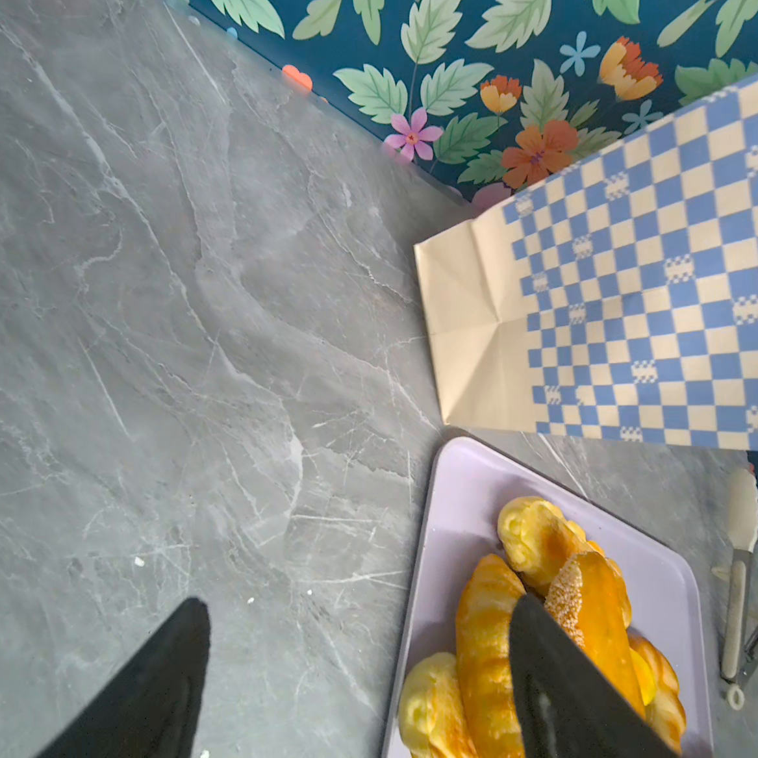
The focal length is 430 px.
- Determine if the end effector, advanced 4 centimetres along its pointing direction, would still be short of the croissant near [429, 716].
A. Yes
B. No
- A
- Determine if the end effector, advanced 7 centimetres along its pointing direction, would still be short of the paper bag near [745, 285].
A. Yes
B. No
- A
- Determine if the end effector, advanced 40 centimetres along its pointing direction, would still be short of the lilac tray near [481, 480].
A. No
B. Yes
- A
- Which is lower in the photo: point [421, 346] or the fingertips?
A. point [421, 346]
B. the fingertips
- B
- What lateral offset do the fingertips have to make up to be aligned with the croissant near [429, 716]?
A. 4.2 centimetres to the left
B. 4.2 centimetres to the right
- B
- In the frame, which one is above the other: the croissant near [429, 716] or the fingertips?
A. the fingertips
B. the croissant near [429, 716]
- A
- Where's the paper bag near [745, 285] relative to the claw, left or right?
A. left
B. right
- B
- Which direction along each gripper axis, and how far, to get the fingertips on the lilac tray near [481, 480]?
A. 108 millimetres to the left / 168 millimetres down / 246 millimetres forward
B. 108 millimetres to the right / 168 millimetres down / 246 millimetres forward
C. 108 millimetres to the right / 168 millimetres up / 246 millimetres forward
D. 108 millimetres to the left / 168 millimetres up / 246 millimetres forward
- B
